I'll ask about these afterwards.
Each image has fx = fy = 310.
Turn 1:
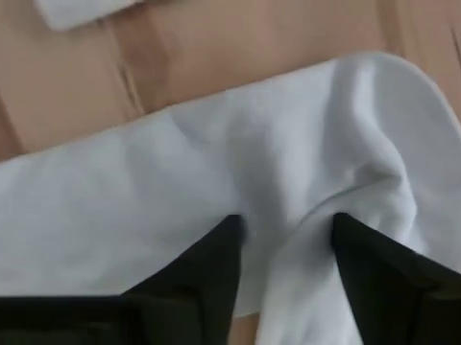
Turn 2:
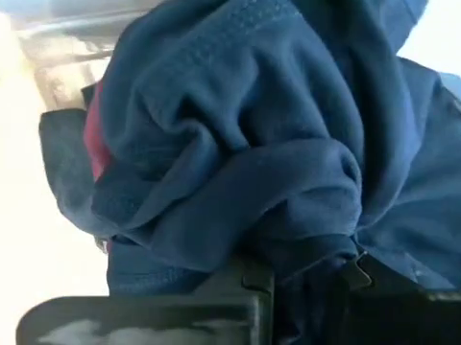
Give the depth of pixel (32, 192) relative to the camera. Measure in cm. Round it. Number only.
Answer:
22
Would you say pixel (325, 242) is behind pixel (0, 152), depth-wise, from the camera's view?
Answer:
no
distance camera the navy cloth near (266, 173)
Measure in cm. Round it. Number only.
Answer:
9
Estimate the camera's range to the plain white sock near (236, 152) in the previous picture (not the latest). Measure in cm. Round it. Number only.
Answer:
10
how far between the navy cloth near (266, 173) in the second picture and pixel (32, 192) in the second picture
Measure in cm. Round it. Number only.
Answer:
19
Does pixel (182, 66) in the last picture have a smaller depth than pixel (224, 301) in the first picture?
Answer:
no
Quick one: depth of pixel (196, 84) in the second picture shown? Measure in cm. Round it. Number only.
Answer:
10
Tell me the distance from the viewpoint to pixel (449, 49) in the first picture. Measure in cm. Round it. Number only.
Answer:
9
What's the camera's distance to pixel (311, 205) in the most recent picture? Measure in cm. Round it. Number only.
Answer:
9
